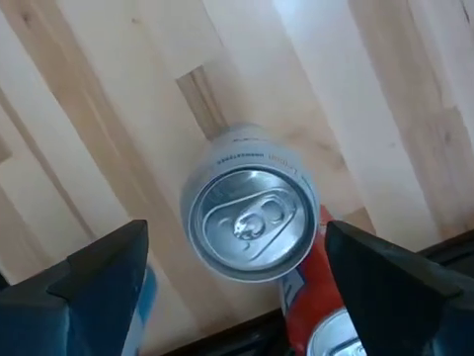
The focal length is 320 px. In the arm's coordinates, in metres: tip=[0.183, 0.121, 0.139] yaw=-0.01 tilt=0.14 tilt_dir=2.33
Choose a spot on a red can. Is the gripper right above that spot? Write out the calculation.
Red can: pixel (311, 296)
Going straight down, the gripper lands at: (239, 214)
Offset right in the picture ≈ 0.036 m
Offset up in the picture ≈ -0.049 m
Picture right, in the arm's axes = (cos(yaw), sin(yaw)) = (cos(-0.01), sin(-0.01)) = (1.000, -0.010)
Picture up, in the arm's axes = (-sin(yaw), cos(yaw)) = (0.010, 1.000)
Move = offset right × picture right + offset up × picture up = 0.036 × (1.000, -0.010) + (-0.049) × (0.010, 1.000) = (0.036, -0.049) m
Target = tip + move = (0.183, 0.121) + (0.036, -0.049) = (0.219, 0.072) m
Length of the move = √(0.036² + (-0.049)²) = 0.061 m
Lined up (within 0.02 m)? 0.061 ≥ 0.02, so no
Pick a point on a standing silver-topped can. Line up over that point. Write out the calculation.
Standing silver-topped can: pixel (251, 230)
Going straight down, the gripper lands at: (239, 214)
Offset right in the picture ≈ 0.005 m
Offset up in the picture ≈ -0.008 m
Picture right, in the arm's axes = (cos(yaw), sin(yaw)) = (cos(-0.01), sin(-0.01)) = (1.000, -0.010)
Picture up, in the arm's axes = (-sin(yaw), cos(yaw)) = (0.010, 1.000)
Move = offset right × picture right + offset up × picture up = 0.005 × (1.000, -0.010) + (-0.008) × (0.010, 1.000) = (0.005, -0.008) m
Target = tip + move = (0.183, 0.121) + (0.005, -0.008) = (0.188, 0.113) m
Length of the move = √(0.005² + (-0.008)²) = 0.009 m
Lined up before moving (within 0.02 m)? 0.009 < 0.02, so yes
